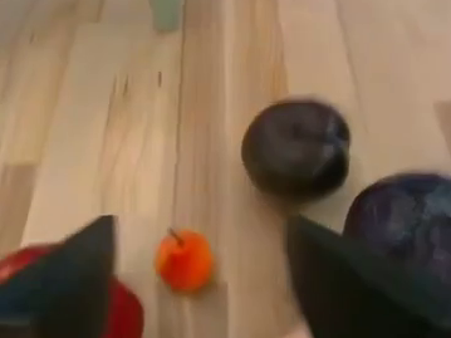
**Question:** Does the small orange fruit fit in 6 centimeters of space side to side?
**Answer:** Yep.

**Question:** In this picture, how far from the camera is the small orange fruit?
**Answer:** Maybe 20.7 centimeters.

